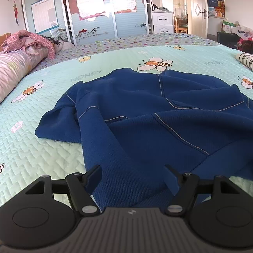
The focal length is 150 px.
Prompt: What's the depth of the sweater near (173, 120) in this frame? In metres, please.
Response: 0.218 m.

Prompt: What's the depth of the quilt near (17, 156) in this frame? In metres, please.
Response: 0.256 m.

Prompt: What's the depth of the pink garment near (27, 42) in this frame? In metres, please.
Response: 0.782 m.

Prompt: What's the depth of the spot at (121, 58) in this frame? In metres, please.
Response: 0.659 m.

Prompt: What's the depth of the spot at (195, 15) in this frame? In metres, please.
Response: 2.097 m.

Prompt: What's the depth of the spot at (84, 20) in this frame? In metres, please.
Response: 1.763 m.

